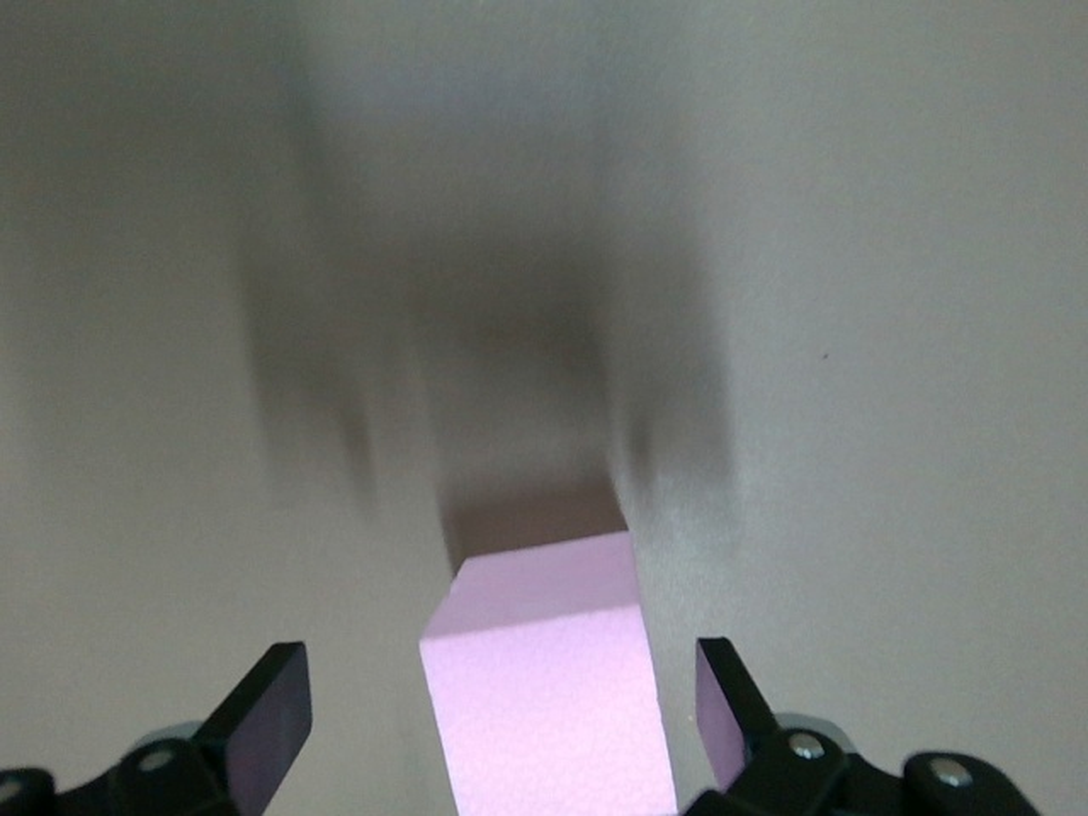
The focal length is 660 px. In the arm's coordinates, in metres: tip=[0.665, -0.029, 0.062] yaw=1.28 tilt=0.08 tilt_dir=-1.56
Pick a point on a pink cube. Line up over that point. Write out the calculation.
Pink cube: pixel (544, 680)
Going straight down, the gripper lands at: (508, 634)
Error right in the picture ≈ 0.010 m
Error up in the picture ≈ -0.012 m
Picture right, in the arm's axes = (cos(yaw), sin(yaw)) = (cos(1.28), sin(1.28)) = (0.287, 0.958)
Picture up, in the arm's axes = (-sin(yaw), cos(yaw)) = (-0.958, 0.287)
Move = error right × picture right + error up × picture up = 0.010 × (0.287, 0.958) + (-0.012) × (-0.958, 0.287) = (0.014, 0.006) m
Goal = tip + move = (0.665, -0.029) + (0.014, 0.006) = (0.679, -0.023) m
Distance to move = √(0.014² + 0.006²) = 0.015 m
Lined up before the move (within 0.02 m)? 0.015 < 0.02, so yes
